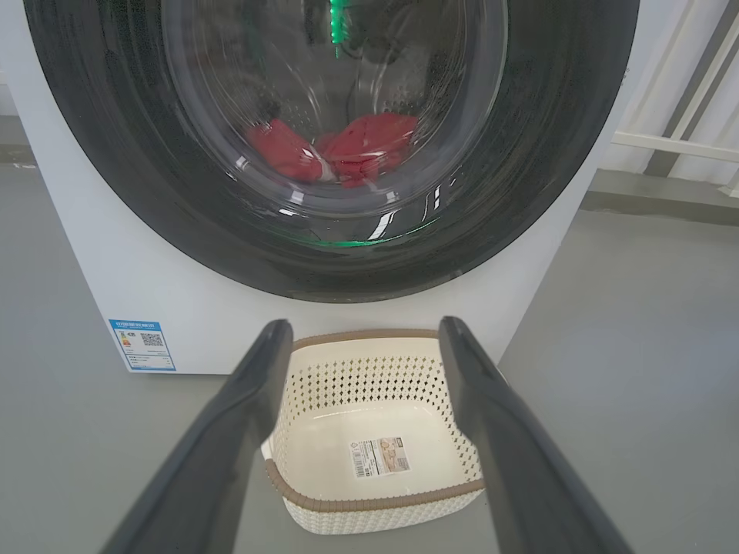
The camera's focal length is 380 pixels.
In camera coordinates, point <547, 328> has a depth of 30.5 inches.
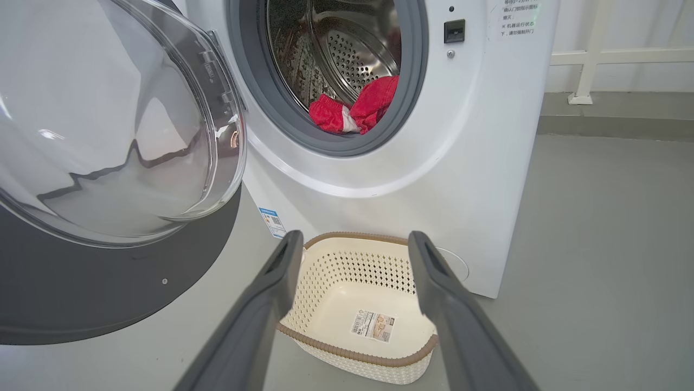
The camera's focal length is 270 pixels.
In camera coordinates, point <615, 85> has a depth of 34.3 inches.
